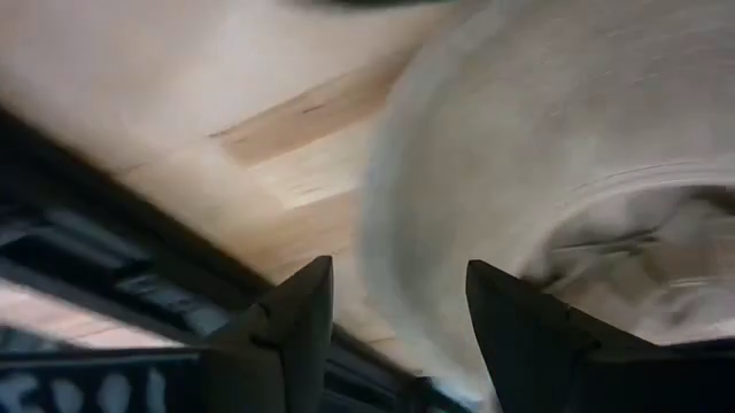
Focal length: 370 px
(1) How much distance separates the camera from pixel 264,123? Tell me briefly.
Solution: Pixel 264,123 has a depth from the camera of 108 mm.
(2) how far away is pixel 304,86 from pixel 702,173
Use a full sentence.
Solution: The vector from pixel 702,173 to pixel 304,86 has a length of 139 mm.
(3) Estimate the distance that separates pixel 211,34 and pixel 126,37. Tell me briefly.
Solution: The 3D distance between pixel 211,34 and pixel 126,37 comes to 20 mm.
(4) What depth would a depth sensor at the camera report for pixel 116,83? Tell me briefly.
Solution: The camera depth at pixel 116,83 is 95 mm.
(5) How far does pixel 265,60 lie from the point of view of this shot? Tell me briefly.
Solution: Pixel 265,60 sits 92 mm from the camera.
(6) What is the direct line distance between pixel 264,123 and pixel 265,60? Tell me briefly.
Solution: The straight-line distance between pixel 264,123 and pixel 265,60 is 20 mm.
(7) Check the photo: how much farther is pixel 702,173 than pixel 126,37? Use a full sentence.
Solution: From the viewpoint, pixel 702,173 is farther than pixel 126,37 by approximately 43 mm.
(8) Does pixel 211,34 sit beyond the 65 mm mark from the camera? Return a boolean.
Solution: True
